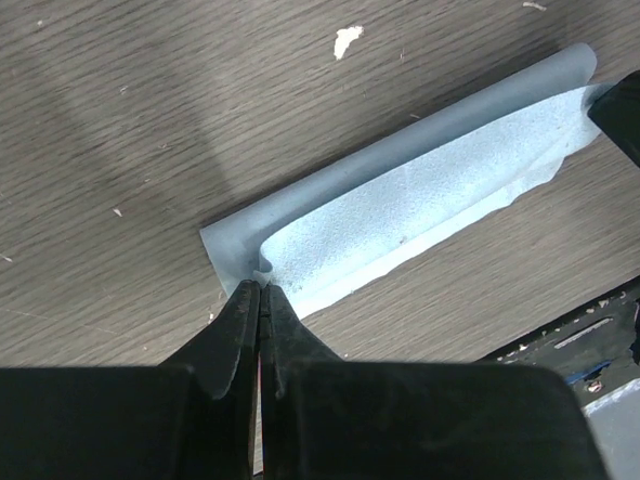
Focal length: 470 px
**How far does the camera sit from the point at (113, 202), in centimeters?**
13.1 cm

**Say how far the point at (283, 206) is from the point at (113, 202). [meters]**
0.052 m

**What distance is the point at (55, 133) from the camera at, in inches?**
4.5 in

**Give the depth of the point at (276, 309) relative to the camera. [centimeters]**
11.5 cm

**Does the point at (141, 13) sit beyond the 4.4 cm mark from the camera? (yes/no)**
Yes

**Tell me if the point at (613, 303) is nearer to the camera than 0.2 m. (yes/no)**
No

